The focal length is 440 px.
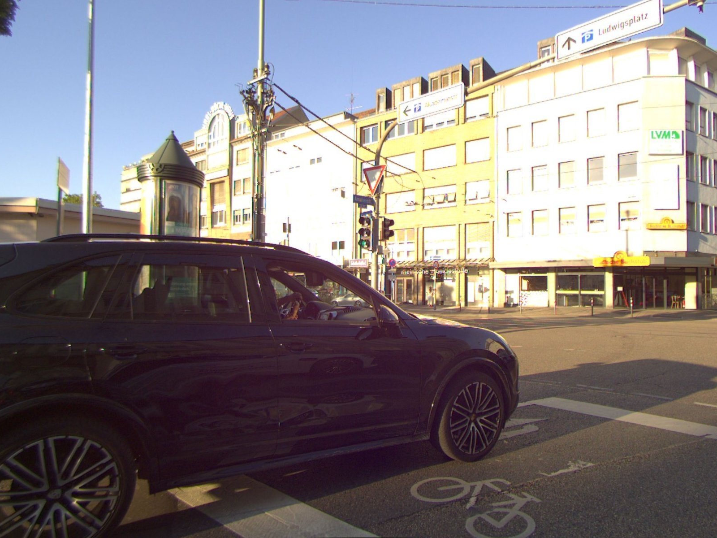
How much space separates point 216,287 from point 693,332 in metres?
14.9

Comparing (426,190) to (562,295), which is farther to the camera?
(426,190)

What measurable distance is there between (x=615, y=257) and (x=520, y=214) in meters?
7.16

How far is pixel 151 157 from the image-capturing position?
11666 mm

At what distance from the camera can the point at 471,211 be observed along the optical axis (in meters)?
34.1

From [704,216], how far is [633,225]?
5.80m

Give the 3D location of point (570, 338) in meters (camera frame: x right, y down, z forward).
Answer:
(5.53, 1.75, 11.40)

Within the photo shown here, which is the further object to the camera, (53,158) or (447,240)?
(447,240)

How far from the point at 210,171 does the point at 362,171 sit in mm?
45783

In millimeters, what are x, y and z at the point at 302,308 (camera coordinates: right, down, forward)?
(-499, 338, 3939)

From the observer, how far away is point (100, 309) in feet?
8.77

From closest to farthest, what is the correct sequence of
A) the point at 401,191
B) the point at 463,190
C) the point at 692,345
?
1. the point at 692,345
2. the point at 463,190
3. the point at 401,191

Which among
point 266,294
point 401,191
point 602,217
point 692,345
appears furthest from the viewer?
point 401,191

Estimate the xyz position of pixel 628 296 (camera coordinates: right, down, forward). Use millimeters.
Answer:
(14572, 1398, 23492)

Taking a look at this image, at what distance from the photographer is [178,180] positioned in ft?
38.6

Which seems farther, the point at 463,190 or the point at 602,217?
the point at 463,190

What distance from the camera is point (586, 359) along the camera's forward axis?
824cm

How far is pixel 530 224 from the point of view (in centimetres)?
3148

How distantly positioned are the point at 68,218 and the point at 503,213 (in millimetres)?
26973

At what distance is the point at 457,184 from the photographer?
3477 centimetres

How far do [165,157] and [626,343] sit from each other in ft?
40.5

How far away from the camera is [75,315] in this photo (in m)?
2.54

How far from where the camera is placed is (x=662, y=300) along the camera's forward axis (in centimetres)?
2819
